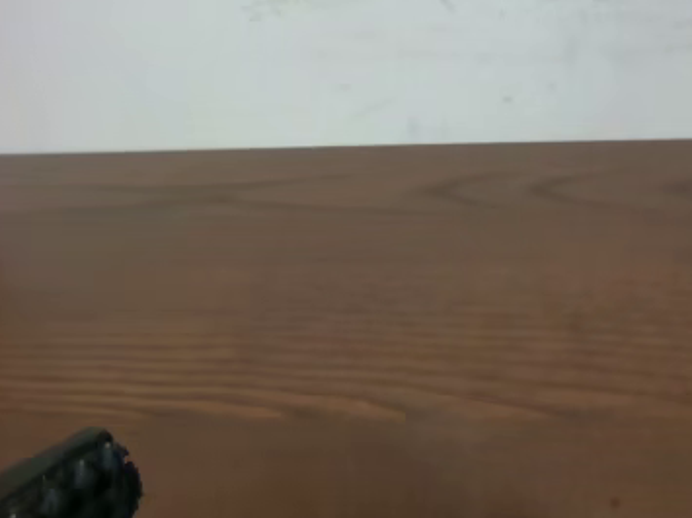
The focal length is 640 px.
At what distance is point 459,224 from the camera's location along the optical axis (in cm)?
47.8

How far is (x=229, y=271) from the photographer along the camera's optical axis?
0.462m

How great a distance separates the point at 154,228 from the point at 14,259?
0.329 feet

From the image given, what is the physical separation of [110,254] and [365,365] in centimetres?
24.3

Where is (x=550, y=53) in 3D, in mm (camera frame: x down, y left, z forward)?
(-183, -181, 539)

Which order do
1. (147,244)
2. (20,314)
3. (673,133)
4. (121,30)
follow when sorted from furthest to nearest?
1. (121,30)
2. (673,133)
3. (147,244)
4. (20,314)

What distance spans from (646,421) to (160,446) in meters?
0.241

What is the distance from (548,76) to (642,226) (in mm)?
182

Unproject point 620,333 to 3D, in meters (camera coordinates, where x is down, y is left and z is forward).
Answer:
(0.044, -0.159, 0.350)

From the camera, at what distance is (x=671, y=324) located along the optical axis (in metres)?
0.351

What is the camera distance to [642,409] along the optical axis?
30.3 centimetres

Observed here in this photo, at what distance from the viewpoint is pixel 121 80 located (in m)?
0.628

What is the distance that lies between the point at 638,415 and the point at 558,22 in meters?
0.364

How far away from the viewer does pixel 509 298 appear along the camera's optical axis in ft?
1.288

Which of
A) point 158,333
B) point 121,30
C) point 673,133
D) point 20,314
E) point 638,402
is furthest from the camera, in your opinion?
point 121,30

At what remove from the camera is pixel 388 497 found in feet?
0.937

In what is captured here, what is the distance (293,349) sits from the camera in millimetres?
382

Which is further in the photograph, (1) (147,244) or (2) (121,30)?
(2) (121,30)

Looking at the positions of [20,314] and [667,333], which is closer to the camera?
[667,333]

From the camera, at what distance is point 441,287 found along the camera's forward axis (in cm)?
41.3

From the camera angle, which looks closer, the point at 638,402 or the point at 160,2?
the point at 638,402

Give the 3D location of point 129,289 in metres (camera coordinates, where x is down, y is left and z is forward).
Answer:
(0.020, 0.145, 0.459)

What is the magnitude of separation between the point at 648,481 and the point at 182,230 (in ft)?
1.259
